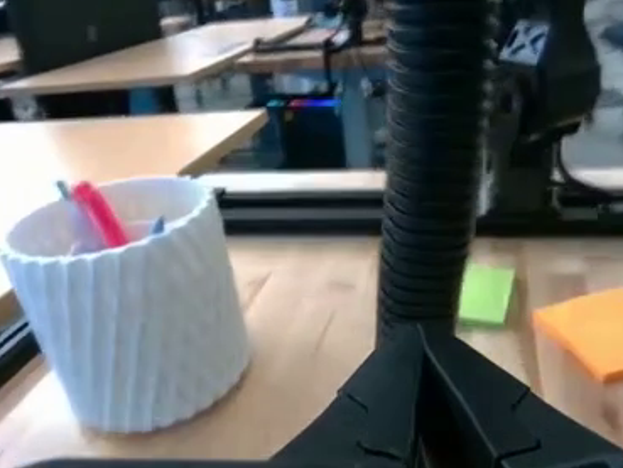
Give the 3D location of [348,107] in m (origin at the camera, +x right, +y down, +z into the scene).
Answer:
(0.140, -0.462, 2.015)

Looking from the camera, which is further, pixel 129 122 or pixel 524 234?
pixel 129 122

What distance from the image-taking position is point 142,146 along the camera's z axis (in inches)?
39.28

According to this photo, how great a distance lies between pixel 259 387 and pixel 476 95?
28.7 centimetres

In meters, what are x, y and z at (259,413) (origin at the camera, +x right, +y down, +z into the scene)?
(-0.031, 0.108, 0.333)

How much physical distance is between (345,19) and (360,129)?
0.382 metres

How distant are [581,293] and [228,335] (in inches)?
10.20

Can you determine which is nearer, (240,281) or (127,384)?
(127,384)

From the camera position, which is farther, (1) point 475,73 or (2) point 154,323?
(2) point 154,323

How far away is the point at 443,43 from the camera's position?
10.0 centimetres

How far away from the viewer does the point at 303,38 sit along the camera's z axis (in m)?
2.241

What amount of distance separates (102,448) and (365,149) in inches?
72.38

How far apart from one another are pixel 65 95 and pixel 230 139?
1326mm

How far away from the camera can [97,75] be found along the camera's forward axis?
2.031 meters

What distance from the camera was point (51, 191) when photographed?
2.725ft

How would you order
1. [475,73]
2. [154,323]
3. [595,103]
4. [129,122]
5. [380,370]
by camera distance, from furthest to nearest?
[129,122]
[595,103]
[154,323]
[475,73]
[380,370]

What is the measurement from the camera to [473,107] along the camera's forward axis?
0.342 feet

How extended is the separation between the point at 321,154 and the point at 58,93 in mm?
968

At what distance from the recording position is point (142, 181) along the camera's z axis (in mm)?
364

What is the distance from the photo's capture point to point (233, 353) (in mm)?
346

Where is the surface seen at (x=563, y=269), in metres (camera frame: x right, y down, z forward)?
(0.204, 0.029, 0.423)

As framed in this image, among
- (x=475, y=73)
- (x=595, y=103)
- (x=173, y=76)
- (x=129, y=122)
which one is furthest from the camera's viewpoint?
(x=173, y=76)

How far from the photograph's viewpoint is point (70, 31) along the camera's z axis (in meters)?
2.285
